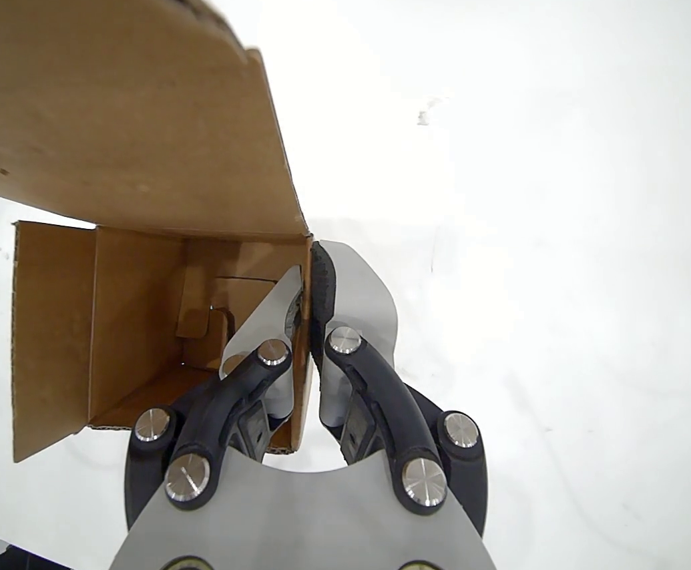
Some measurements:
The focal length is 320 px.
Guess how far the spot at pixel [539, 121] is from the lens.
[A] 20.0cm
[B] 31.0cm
[A] 20.0cm
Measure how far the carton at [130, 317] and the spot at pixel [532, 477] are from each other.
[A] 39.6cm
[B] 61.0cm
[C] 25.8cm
[C] 25.8cm
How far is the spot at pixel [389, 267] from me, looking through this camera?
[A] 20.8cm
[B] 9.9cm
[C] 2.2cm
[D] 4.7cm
[A] 20.8cm
